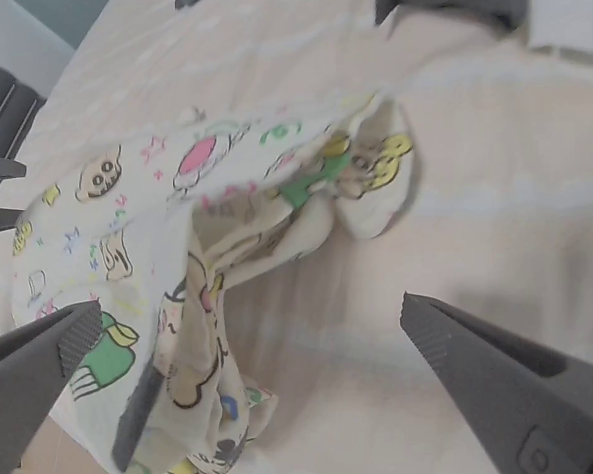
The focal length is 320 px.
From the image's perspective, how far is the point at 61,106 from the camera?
543 millimetres

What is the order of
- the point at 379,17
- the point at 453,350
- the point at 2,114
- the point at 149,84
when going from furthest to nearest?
the point at 2,114, the point at 149,84, the point at 379,17, the point at 453,350

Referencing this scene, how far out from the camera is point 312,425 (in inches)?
6.55

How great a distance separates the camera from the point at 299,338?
0.597ft

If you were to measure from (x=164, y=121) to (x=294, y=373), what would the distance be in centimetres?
27.1

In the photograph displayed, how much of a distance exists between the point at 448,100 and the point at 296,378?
0.18 meters

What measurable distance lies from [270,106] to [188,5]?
31.8 centimetres

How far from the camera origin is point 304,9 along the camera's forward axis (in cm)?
25.7

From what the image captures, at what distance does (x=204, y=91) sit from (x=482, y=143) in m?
0.25

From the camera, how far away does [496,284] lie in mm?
146

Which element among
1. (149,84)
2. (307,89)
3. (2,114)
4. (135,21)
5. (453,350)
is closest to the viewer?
(453,350)

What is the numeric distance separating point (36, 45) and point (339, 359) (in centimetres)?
257.2

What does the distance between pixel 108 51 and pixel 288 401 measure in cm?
68.3

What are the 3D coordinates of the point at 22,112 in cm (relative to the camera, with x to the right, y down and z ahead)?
(-176.8, -70.4, 153.3)

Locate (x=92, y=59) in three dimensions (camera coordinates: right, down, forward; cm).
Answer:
(-45.1, -37.3, 55.3)

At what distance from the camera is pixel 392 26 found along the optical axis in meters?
0.20

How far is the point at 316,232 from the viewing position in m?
0.17

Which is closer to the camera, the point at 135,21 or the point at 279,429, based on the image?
the point at 279,429

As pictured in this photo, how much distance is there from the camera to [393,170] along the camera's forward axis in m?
0.16

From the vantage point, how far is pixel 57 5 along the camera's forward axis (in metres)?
1.37

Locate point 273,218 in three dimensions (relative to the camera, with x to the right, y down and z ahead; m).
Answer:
(-0.010, -0.008, 0.150)
